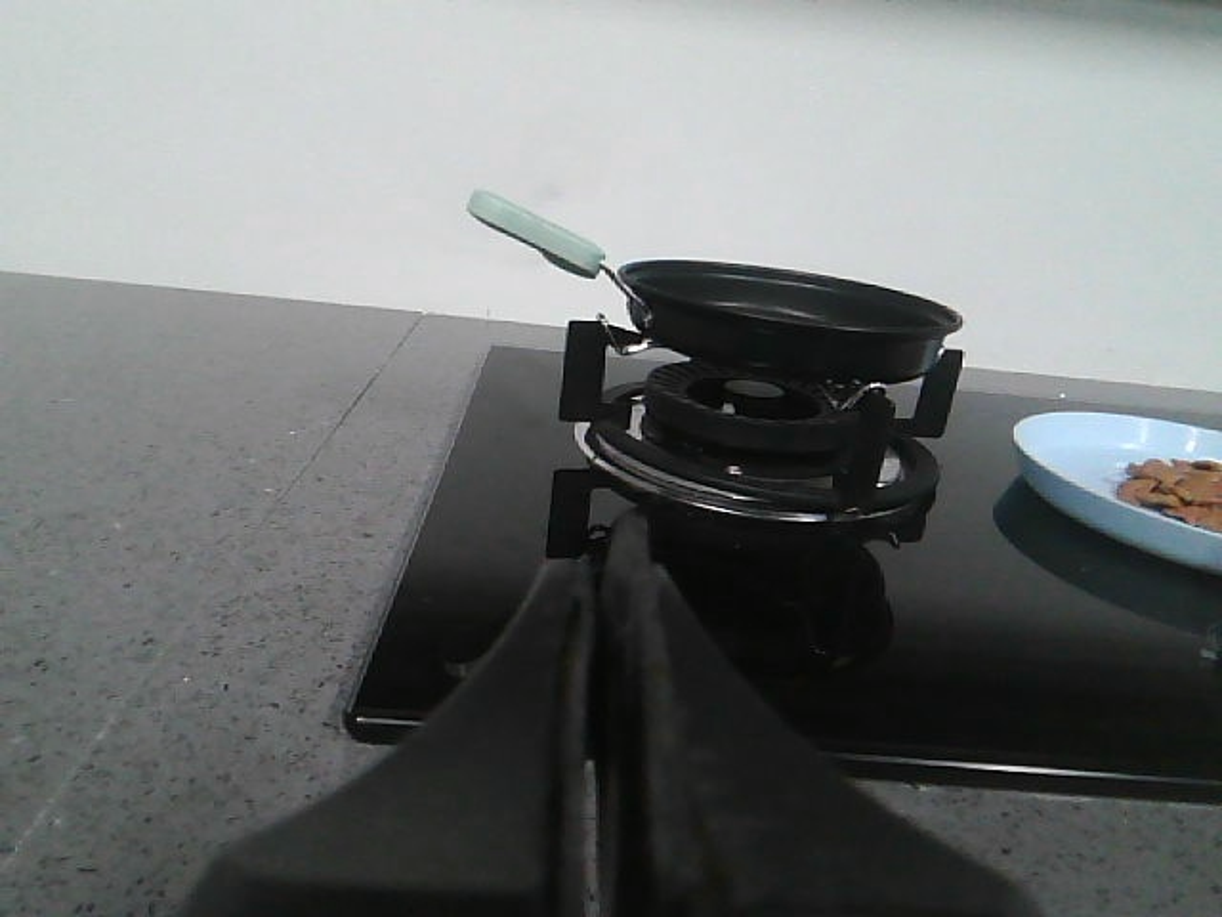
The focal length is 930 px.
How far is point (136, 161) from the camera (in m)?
0.684
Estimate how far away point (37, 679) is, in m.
0.261
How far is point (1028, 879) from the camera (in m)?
0.228
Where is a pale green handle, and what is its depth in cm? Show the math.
Pixel: (537, 230)
Opposite edges: (470, 201), (601, 268)
Size in pixels = √((601 - 470)² + (268 - 201)²) = 147 px
Physical size ≈ 6.0 cm
Distance from the camera = focal length · physical size / size in pixels = 930 · 6.0 / 147 = 38.0 cm
